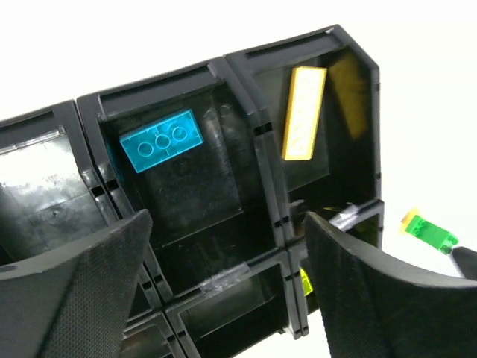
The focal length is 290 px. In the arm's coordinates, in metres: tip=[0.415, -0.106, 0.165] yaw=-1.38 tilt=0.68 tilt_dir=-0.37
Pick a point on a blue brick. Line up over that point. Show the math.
Blue brick: at (151, 145)
Spot straight below the gripper: (176, 158)
Error right in the picture ≈ -0.020 m
Error up in the picture ≈ 0.013 m
Picture right, in the arm's axes = (cos(yaw), sin(yaw)) = (cos(-1.38), sin(-1.38)) = (0.190, -0.982)
Picture up, in the arm's axes = (-sin(yaw), cos(yaw)) = (0.982, 0.190)
Move = error right · picture right + error up · picture up = -0.020 · (0.190, -0.982) + 0.013 · (0.982, 0.190) = (0.009, 0.022) m
Goal = tip + move = (0.415, -0.106) + (0.009, 0.022) = (0.424, -0.084) m
Length of the move = √(0.009² + 0.022²) = 0.024 m
Lined up before moving (within 0.02 m)? 0.024 ≥ 0.02, so no
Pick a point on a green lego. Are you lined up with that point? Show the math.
Green lego: at (425, 230)
Spot straight below the gripper: (176, 158)
Error right in the picture ≈ 0.366 m
Error up in the picture ≈ -0.142 m
Picture right, in the arm's axes = (cos(yaw), sin(yaw)) = (cos(-1.38), sin(-1.38)) = (0.190, -0.982)
Picture up, in the arm's axes = (-sin(yaw), cos(yaw)) = (0.982, 0.190)
Move = error right · picture right + error up · picture up = 0.366 · (0.190, -0.982) + (-0.142) · (0.982, 0.190) = (-0.070, -0.386) m
Goal = tip + move = (0.415, -0.106) + (-0.070, -0.386) = (0.345, -0.492) m
Length of the move = √((-0.070)² + (-0.386)²) = 0.392 m
Lined up (within 0.02 m)? 0.392 ≥ 0.02, so no
